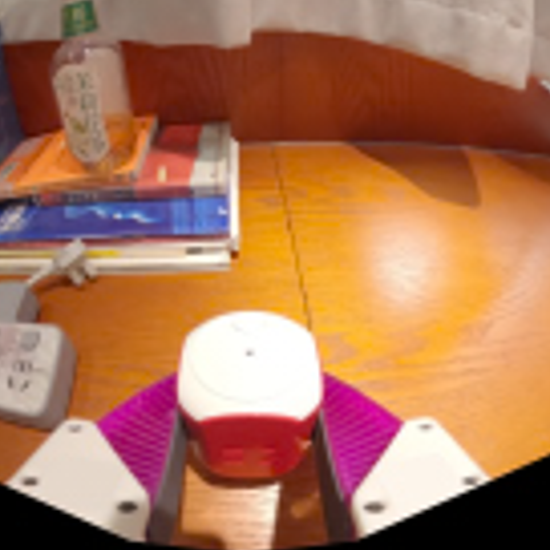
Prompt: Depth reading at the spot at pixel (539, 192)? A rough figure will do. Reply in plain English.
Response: 418 millimeters, roughly.

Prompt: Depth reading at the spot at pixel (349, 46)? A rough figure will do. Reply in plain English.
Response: 372 millimeters, roughly.

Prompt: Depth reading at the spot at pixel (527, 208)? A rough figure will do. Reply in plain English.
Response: 386 millimeters, roughly.

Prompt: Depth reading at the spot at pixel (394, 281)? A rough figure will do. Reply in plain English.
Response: 299 millimeters, roughly.

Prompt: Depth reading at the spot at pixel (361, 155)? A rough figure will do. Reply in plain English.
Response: 449 millimeters, roughly.

